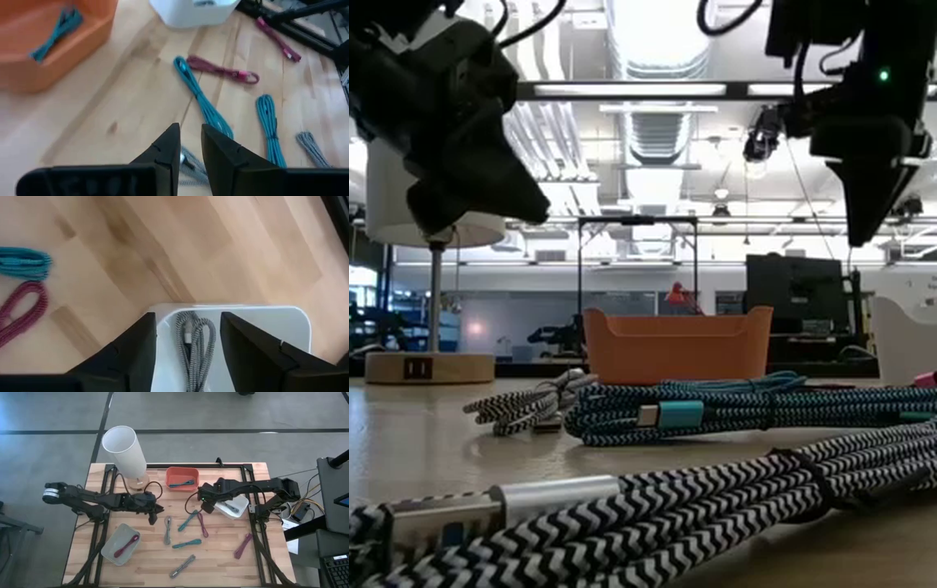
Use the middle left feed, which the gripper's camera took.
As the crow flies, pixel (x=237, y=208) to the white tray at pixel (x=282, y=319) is 0.128 m.
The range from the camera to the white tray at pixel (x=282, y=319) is 0.214 m.
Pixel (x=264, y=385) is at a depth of 0.074 m.
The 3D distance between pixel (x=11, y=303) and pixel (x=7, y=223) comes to 0.066 m.
